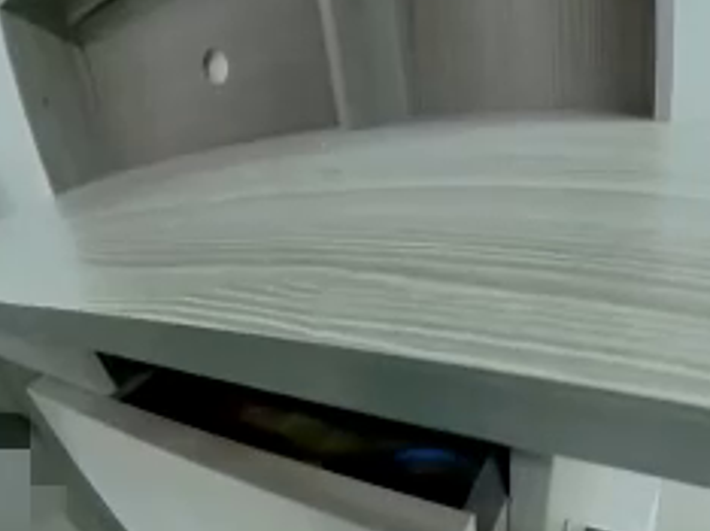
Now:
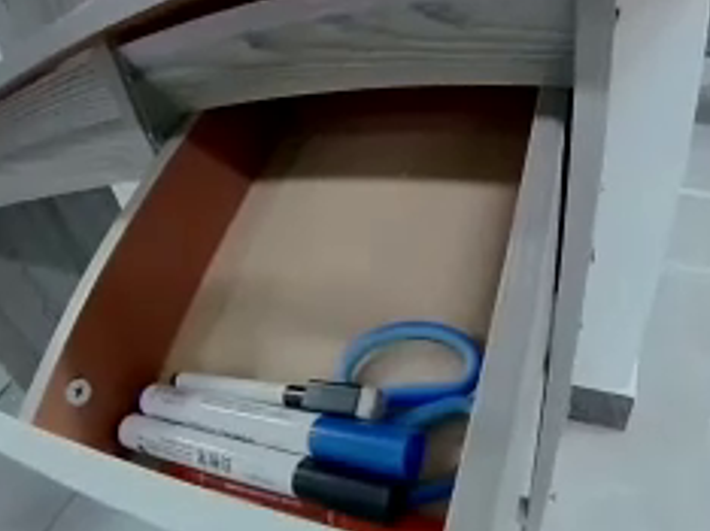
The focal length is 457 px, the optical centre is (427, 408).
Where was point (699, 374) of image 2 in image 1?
out of view
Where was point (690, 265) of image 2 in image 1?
out of view
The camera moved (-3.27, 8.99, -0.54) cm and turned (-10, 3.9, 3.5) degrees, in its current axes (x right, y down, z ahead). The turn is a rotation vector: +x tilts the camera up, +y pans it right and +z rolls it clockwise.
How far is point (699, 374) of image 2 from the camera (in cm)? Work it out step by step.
Same point in image 1: out of view, so can't triangulate
Depth by eye ~ 88.4 cm
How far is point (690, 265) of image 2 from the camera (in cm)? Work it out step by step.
Same point in image 1: out of view, so can't triangulate
Depth by eye ~ 113.8 cm
